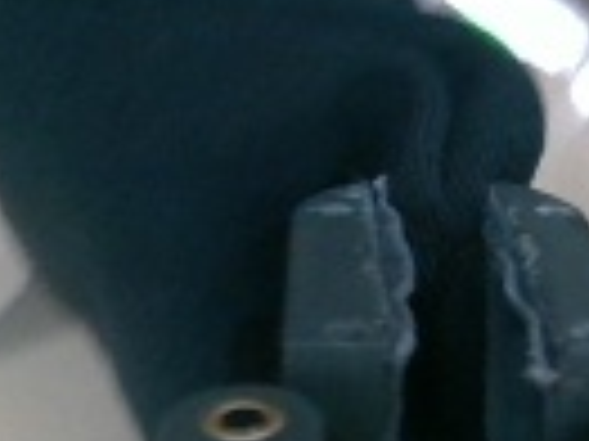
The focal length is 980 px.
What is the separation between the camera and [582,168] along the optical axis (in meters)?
0.17

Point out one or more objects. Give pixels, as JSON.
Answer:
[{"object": "dark cloth", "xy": [186, 159]}]

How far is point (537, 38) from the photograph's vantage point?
0.17 m

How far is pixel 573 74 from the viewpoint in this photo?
0.17m

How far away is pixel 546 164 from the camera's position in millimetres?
172

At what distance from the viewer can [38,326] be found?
0.18 m

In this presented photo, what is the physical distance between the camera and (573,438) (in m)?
0.07

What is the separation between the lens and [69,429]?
0.18m
